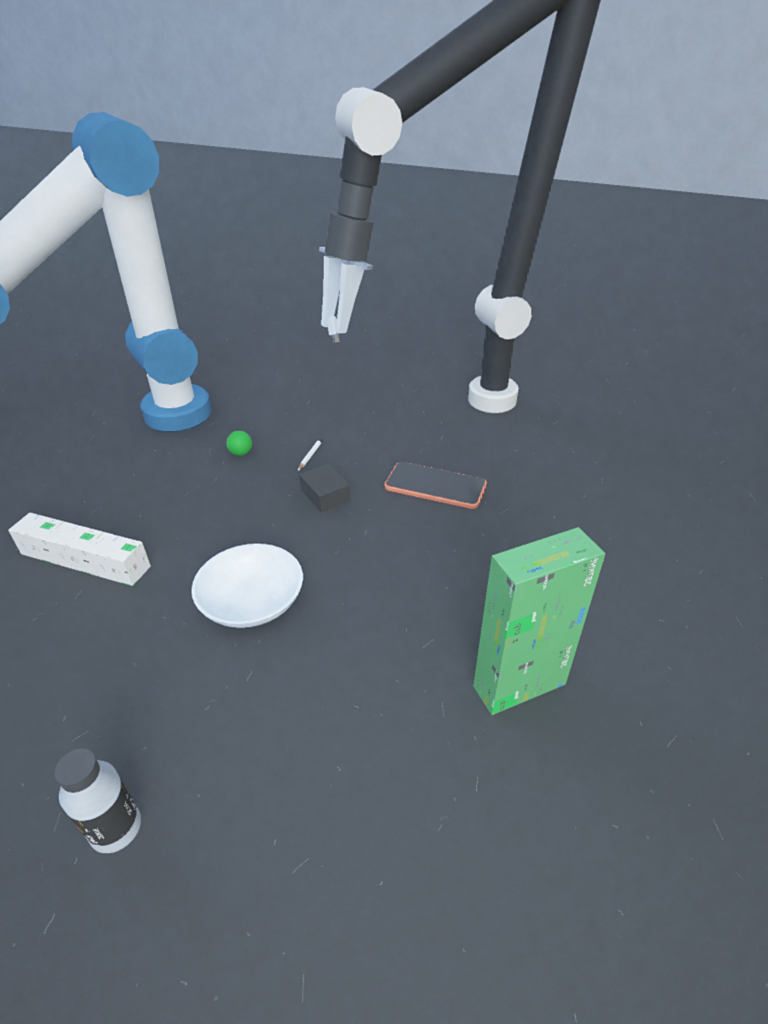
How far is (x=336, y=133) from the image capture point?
109.05 inches

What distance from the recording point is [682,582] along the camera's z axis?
2.553ft

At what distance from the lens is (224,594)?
2.510ft

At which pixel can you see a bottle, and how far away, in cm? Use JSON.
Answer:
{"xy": [97, 801], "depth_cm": 49.3}

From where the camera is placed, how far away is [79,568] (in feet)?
2.629

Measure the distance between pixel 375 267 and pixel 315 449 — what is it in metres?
0.893

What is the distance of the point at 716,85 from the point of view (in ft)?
6.825

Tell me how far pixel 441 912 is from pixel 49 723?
0.428 m

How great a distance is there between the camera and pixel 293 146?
114.14 inches

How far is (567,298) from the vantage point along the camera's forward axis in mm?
1504

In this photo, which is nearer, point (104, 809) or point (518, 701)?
point (104, 809)

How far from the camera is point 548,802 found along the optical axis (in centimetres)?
56.9

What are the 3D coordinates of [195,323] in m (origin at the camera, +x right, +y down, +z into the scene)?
(-0.432, -0.432, 1.413)

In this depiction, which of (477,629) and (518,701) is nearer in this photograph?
(518,701)

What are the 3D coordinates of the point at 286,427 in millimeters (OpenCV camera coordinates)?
(-169, -146, 1068)

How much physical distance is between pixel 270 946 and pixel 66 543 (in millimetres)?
526

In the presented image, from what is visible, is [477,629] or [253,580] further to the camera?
[253,580]

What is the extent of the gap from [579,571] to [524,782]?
0.212m

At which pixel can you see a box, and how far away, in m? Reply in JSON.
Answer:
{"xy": [81, 548], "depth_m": 0.773}
